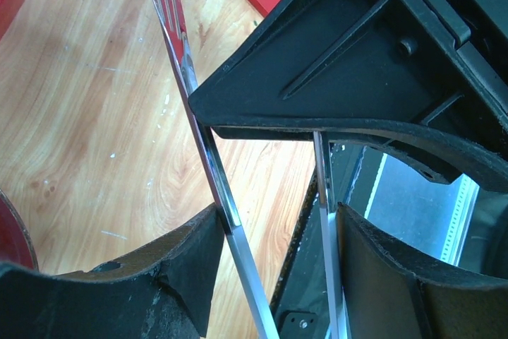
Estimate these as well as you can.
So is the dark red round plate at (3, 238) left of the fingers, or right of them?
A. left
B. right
A.
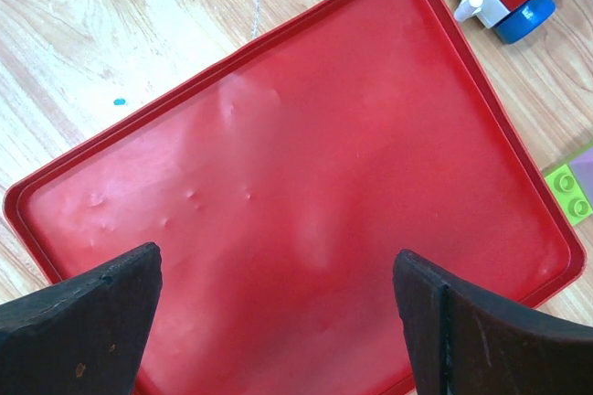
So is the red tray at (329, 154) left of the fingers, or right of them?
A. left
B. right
B.
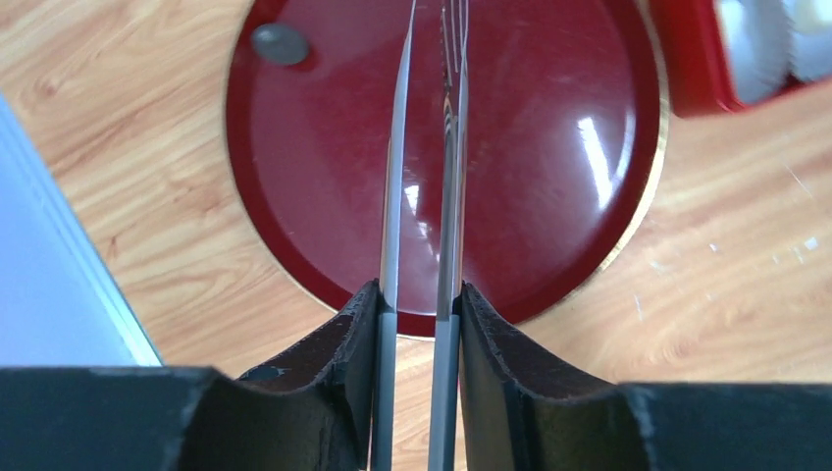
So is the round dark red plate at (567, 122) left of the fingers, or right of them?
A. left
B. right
B.
